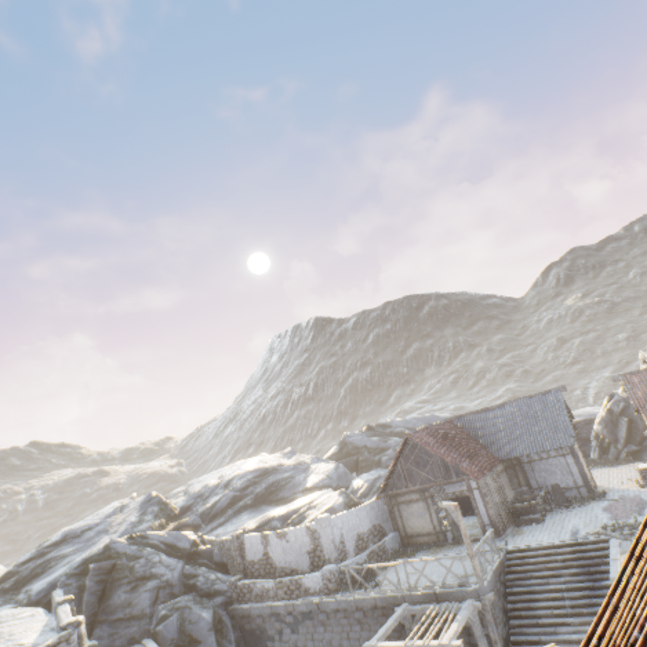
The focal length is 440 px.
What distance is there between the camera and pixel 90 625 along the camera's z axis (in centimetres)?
2404

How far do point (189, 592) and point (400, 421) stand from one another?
2809 cm

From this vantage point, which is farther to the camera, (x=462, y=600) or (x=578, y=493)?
(x=578, y=493)

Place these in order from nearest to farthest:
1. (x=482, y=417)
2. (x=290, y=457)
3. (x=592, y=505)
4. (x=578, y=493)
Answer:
1. (x=592, y=505)
2. (x=578, y=493)
3. (x=482, y=417)
4. (x=290, y=457)

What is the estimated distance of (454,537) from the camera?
24.5m

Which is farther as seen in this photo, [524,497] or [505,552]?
[524,497]

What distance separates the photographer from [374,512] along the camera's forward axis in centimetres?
2612

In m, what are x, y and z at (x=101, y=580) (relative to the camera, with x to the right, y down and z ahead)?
(-11.99, 13.75, 24.87)

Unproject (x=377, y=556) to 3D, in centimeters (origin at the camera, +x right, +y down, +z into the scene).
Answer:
(281, 1221, 2436)

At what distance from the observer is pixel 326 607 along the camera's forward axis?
2144cm

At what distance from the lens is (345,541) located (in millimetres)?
23823

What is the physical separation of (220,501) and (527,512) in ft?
73.7

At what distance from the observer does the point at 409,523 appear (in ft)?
85.0

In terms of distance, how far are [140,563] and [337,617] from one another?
11328 mm

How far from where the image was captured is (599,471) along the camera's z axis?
31.9 m

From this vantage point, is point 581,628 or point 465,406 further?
point 465,406

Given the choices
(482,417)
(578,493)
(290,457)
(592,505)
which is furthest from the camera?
(290,457)

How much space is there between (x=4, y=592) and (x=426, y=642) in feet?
96.3

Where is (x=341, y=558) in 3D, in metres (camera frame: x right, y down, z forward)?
(0.87, 11.72, 23.24)

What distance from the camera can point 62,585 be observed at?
25.7 m

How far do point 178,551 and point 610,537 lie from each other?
72.9 ft

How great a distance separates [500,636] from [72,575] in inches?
889

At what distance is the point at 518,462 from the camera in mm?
27945
